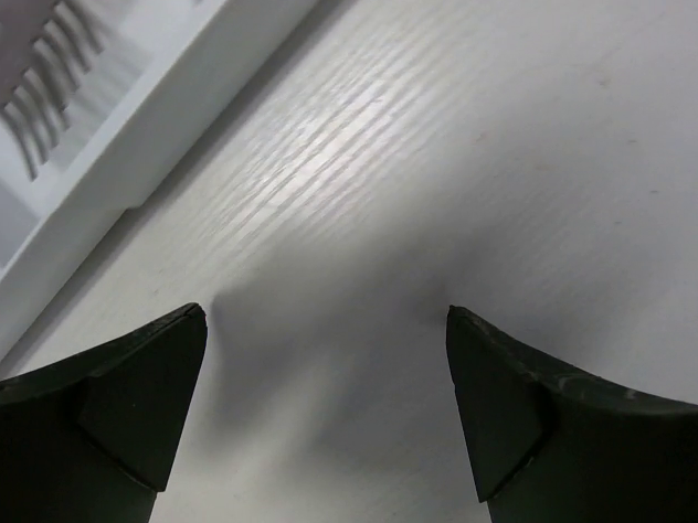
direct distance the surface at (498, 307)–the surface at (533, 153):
52 mm
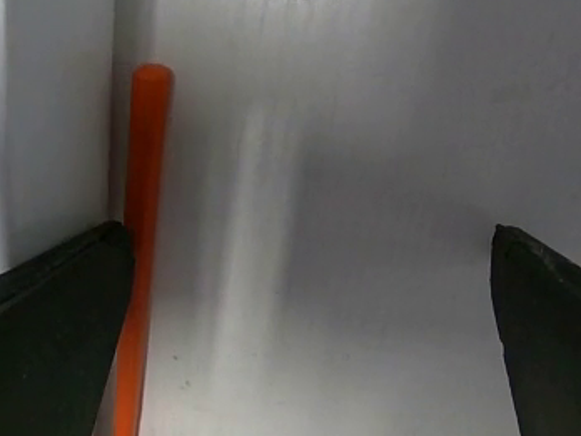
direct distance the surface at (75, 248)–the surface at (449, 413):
104 mm
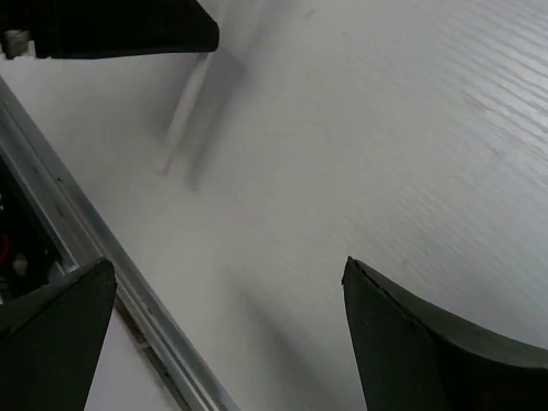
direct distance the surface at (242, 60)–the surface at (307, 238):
117 mm
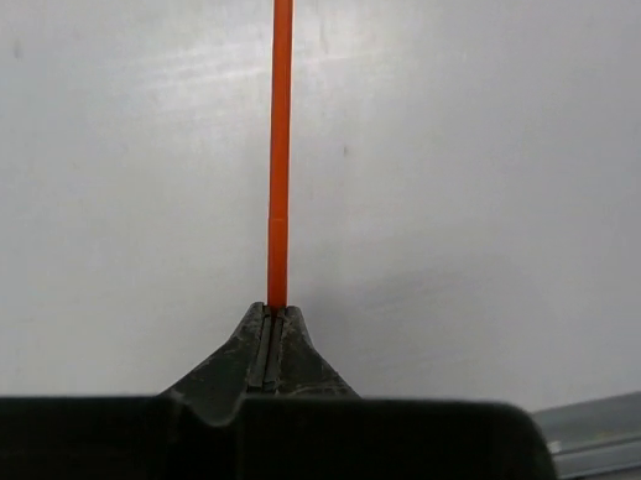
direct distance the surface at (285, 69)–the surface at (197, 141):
48 mm
